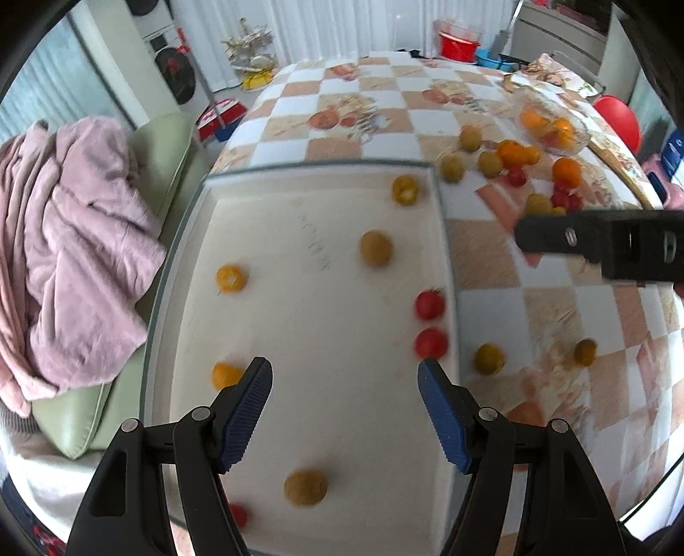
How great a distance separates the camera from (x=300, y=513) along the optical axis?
0.131 meters

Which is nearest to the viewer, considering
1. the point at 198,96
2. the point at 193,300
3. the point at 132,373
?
the point at 193,300

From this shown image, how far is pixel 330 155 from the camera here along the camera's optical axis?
25.9 centimetres

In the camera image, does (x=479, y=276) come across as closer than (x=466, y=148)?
Yes

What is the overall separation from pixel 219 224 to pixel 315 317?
135mm

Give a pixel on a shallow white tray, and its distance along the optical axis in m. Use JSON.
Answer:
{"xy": [180, 240], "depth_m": 0.188}

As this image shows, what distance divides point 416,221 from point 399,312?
81 mm

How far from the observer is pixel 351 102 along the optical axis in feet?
1.004

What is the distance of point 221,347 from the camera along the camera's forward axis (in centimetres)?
17.9

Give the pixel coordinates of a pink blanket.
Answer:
(64,240)

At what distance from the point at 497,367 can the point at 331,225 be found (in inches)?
6.45

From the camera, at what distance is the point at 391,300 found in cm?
18.2

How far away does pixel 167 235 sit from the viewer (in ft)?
1.861

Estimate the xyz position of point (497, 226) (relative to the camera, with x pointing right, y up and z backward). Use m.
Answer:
(0.136, 0.058, -0.202)

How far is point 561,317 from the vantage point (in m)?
0.163

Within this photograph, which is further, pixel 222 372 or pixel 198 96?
pixel 198 96

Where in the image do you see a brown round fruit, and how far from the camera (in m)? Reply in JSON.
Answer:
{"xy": [375, 248], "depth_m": 0.177}

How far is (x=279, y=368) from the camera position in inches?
6.71

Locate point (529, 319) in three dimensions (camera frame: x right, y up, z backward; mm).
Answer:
(143, -21, -168)

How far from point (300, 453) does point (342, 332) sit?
8.8cm
